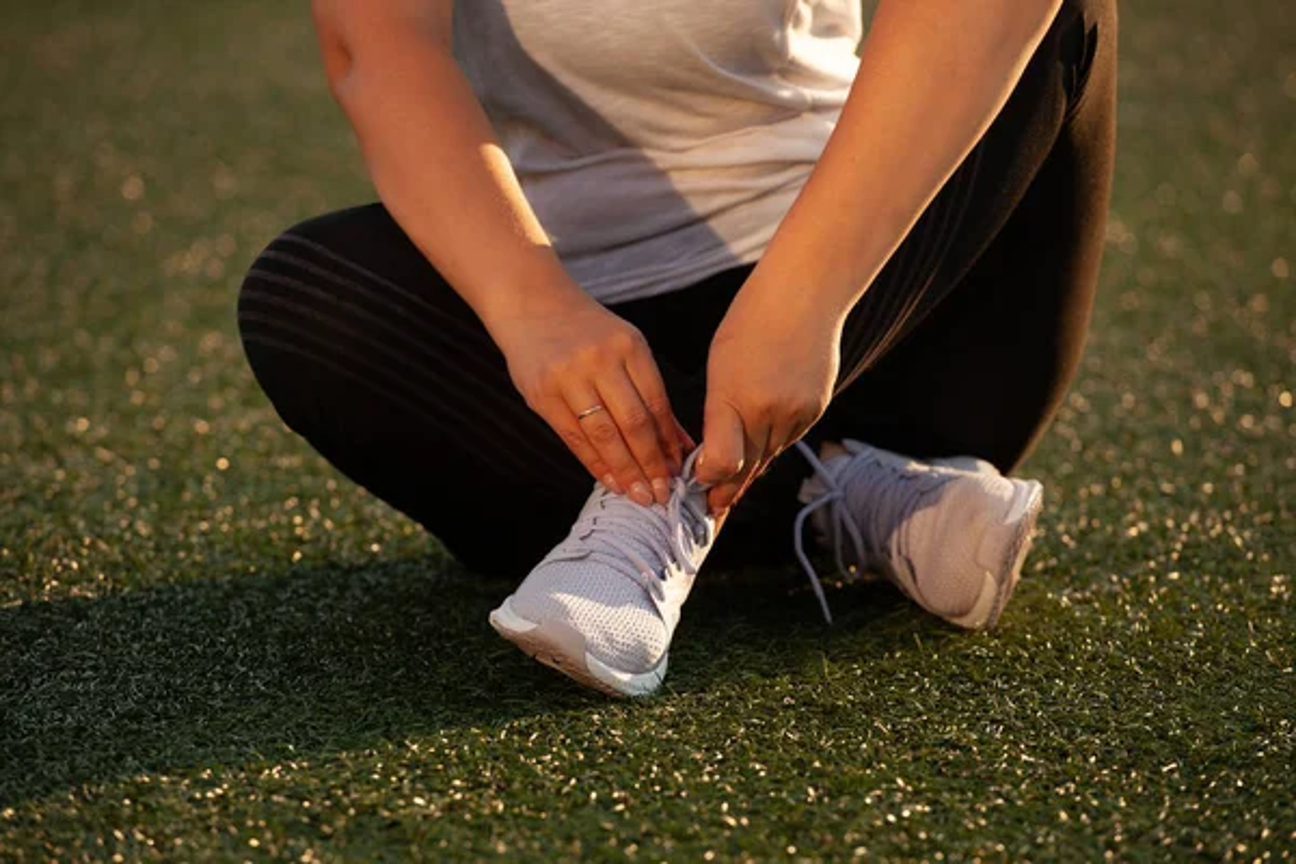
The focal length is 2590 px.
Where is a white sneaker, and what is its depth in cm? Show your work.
Pixel: (923, 528)
Edge pixels: (802, 487), (1024, 558)
Apparent size = √((1024 - 802)² + (558 - 487)²) = 233 px
Physical size ≈ 17.0 cm
Distance from the camera = focal length × physical size / apparent size = 2590 × 17.0 / 233 = 189.0 cm
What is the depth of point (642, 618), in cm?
173.0
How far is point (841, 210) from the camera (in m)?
1.71
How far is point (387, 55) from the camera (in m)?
1.77
